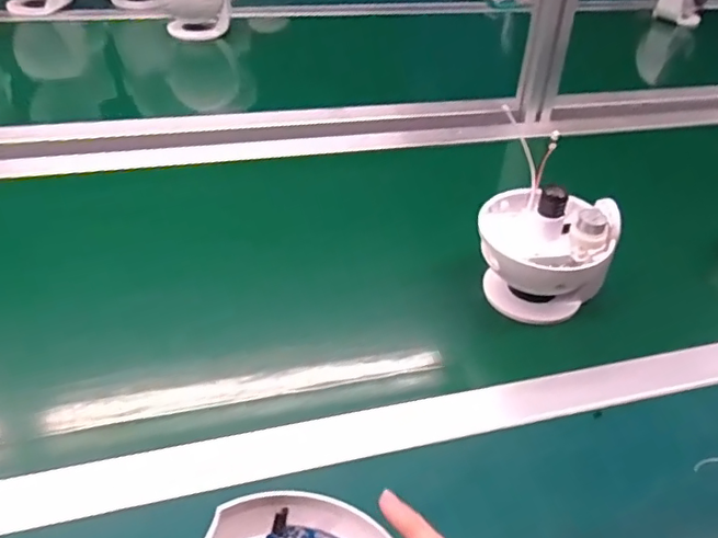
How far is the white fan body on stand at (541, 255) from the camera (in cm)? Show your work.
Endpoints: (477, 231), (621, 231)
Real size: about 13.2 cm
Apparent size = 621 - 477 = 144 px
Focal length: about 620 px
Depth = focal length * real size / apparent size = 620 * 13.2 / 144 = 56.8 cm
